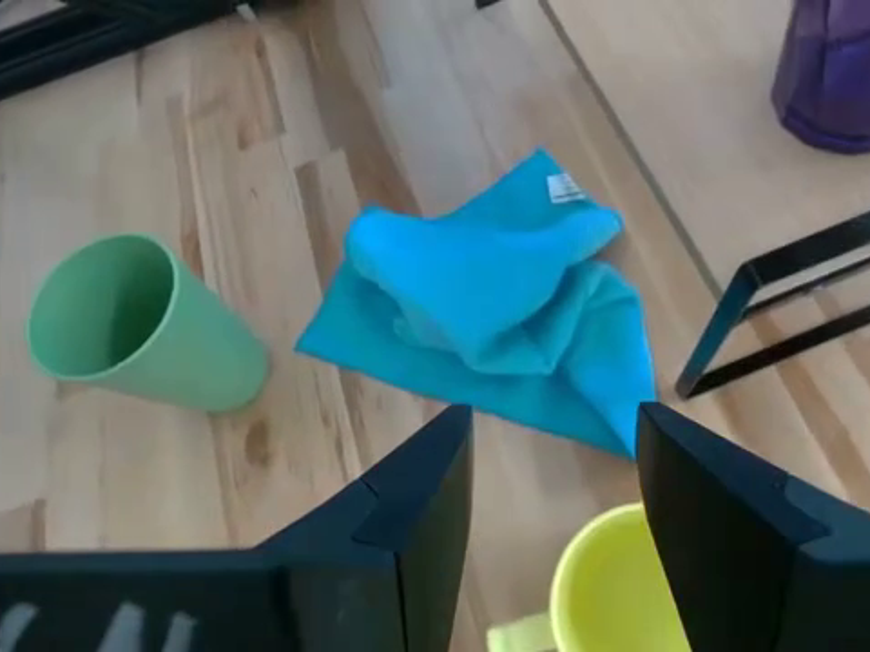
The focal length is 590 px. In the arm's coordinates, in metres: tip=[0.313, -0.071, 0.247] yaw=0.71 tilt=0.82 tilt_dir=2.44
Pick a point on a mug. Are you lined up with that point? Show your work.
Mug: at (613, 580)
Going straight down, the gripper lands at: (594, 534)
Error right in the image: about 0.007 m
Error up in the image: about -0.018 m
Image right, in the arm's axes = (cos(yaw), sin(yaw)) = (cos(0.71), sin(0.71)) = (0.758, 0.652)
Image up, in the arm's axes = (-sin(yaw), cos(yaw)) = (-0.652, 0.758)
Move = error right * image right + error up * image up = 0.007 * (0.758, 0.652) + (-0.018) * (-0.652, 0.758) = (0.017, -0.009) m
Goal = tip + move = (0.313, -0.071) + (0.017, -0.009) = (0.330, -0.080) m
Distance to move = sqrt(0.017^2 + (-0.009)^2) = 0.019 m
Lined up (within 0.02 m)? 0.019 < 0.02, so yes
